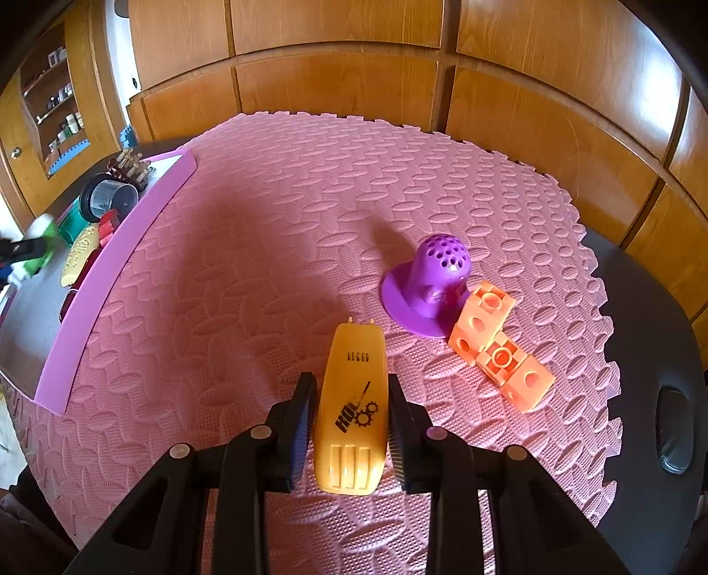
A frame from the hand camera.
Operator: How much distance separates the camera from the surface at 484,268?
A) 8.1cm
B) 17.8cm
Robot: B) 17.8cm
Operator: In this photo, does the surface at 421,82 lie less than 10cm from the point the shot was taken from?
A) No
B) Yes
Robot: A) No
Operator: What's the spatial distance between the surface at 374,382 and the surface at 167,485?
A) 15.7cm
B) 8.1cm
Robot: B) 8.1cm
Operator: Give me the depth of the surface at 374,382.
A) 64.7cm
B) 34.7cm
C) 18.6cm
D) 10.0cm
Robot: D) 10.0cm
